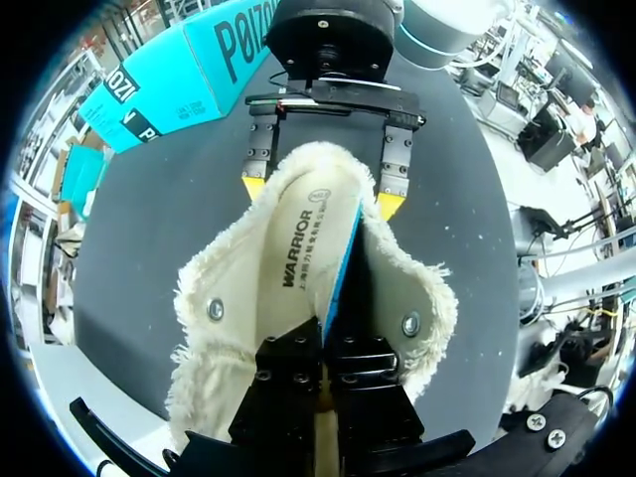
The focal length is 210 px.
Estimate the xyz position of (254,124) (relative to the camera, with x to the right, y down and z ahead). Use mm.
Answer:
(-52, -90, 135)

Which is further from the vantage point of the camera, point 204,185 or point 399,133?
point 204,185

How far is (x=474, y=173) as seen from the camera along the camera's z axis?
199 mm

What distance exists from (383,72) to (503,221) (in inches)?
8.41

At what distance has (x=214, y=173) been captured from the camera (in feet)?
0.631

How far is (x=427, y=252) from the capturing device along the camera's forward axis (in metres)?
0.170

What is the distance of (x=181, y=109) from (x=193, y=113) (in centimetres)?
2.0

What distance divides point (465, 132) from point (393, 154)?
20.7 centimetres

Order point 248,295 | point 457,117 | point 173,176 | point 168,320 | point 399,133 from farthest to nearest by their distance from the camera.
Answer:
point 457,117 → point 173,176 → point 168,320 → point 399,133 → point 248,295

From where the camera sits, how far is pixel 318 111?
0.138 meters

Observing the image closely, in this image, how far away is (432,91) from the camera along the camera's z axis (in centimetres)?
24.8

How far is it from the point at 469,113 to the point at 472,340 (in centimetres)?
34.3

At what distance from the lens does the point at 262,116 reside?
0.441ft

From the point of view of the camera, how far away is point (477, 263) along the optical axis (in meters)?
0.167

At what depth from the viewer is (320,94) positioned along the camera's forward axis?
4.61 inches

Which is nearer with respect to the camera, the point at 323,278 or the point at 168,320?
the point at 323,278

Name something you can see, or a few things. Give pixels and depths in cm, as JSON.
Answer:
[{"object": "blue-edged white insole", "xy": [298, 269], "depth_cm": 11.7}]

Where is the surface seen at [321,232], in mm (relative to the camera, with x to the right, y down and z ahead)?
(-1, -7, 125)
